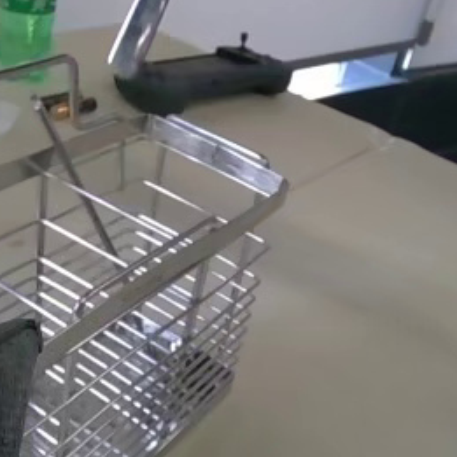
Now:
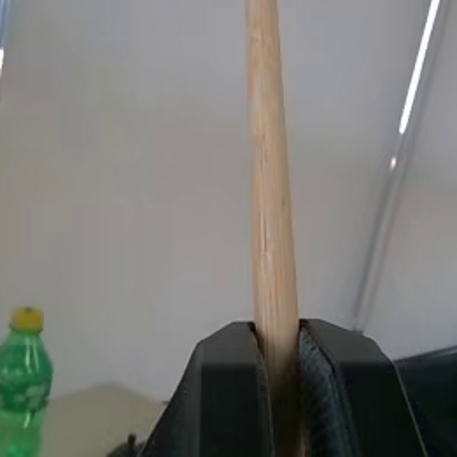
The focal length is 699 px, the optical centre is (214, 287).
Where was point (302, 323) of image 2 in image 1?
on the gripper
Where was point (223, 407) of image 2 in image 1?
on the gripper
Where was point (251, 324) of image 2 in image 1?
on the gripper
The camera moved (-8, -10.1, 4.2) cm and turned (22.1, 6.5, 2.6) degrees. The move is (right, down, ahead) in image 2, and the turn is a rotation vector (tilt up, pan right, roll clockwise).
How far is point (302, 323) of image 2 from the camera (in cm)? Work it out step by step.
In image 1: it moves with the camera, so can't triangulate
Depth: about 9.7 cm
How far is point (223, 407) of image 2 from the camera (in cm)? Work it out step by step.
In image 1: it moves with the camera, so can't triangulate
Depth: about 7.1 cm
